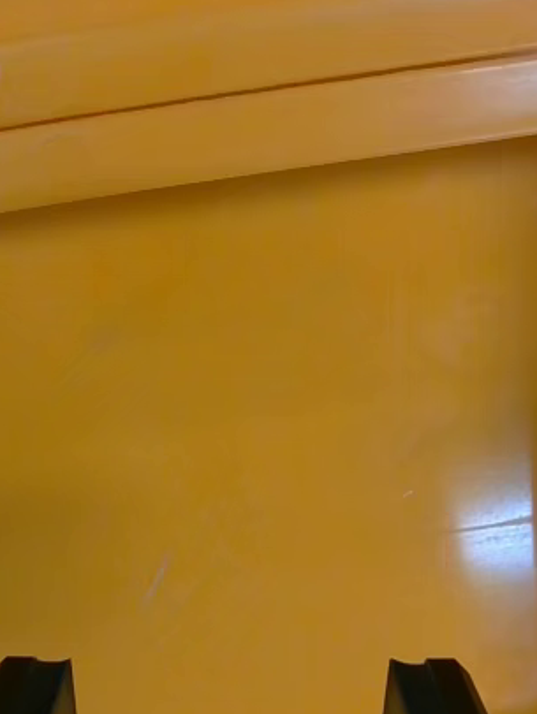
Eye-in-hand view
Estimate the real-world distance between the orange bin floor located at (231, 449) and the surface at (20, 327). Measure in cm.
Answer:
about 7.8 cm
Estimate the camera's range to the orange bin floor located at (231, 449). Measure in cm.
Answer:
about 23.0 cm
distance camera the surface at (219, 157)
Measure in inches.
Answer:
about 5.3 in
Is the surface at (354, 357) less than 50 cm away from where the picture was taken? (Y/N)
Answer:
Y
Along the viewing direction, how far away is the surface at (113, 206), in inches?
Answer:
about 7.8 in
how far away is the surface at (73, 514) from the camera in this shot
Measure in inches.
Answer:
about 9.1 in
